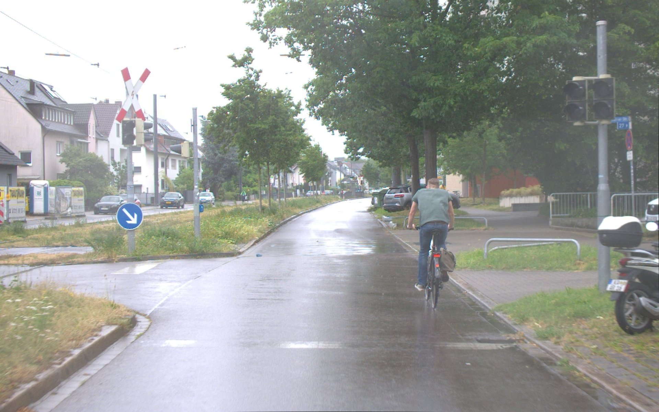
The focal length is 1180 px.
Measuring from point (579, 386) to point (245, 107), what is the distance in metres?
42.2

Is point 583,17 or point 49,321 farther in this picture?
point 583,17

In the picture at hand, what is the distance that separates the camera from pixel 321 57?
4677cm

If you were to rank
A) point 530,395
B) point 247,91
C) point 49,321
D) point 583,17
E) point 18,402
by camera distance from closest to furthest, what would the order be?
point 18,402, point 530,395, point 49,321, point 583,17, point 247,91

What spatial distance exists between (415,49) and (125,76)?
2187 cm

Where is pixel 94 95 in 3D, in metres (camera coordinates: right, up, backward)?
(-5.15, 2.33, -25.99)

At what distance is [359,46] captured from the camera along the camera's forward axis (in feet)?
153

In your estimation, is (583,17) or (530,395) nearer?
(530,395)

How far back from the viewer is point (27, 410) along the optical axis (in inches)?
316

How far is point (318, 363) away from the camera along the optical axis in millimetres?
10505

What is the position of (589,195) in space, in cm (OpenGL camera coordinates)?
(974, 22, -4374)

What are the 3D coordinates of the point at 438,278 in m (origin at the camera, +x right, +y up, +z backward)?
(1.45, -0.99, -15.33)

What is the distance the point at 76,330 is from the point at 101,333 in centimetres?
30

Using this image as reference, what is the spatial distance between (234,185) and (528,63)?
22309 mm

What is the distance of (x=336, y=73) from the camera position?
4988 cm

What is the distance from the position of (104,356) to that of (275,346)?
1.80 m

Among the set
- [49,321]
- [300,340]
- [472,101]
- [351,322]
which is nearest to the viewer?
[49,321]

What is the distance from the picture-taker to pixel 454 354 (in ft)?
48.6

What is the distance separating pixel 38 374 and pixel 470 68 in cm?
4167

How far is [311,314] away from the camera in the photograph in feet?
48.4

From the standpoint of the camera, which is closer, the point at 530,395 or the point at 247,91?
the point at 530,395

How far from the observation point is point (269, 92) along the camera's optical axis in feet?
171

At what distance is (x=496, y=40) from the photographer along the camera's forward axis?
131 ft
